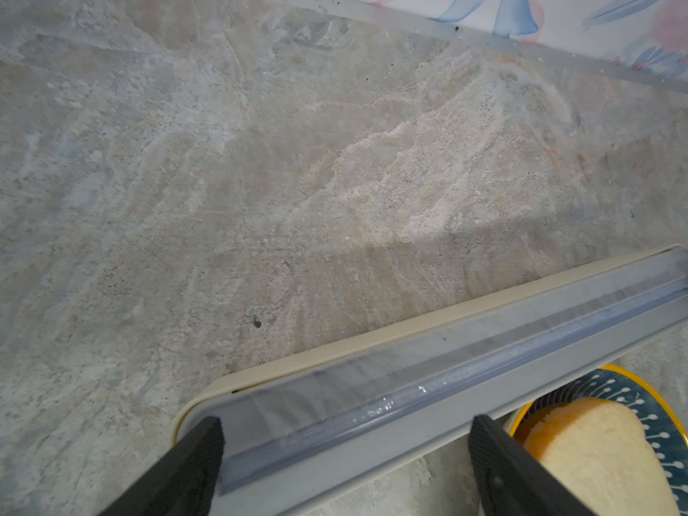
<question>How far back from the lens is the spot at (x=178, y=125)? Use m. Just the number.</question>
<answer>0.184</answer>
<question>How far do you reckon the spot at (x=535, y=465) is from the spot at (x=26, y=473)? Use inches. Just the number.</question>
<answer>8.3</answer>
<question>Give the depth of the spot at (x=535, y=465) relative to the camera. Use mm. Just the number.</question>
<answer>69</answer>
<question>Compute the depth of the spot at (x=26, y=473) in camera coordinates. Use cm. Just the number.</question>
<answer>13.4</answer>
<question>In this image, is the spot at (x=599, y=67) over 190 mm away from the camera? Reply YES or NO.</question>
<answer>YES</answer>
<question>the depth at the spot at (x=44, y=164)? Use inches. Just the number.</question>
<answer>6.3</answer>
